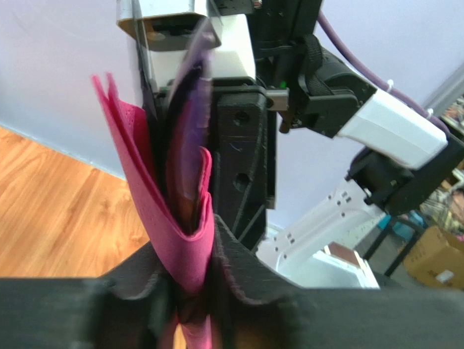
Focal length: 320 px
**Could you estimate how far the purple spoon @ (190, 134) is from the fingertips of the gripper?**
7.1 centimeters

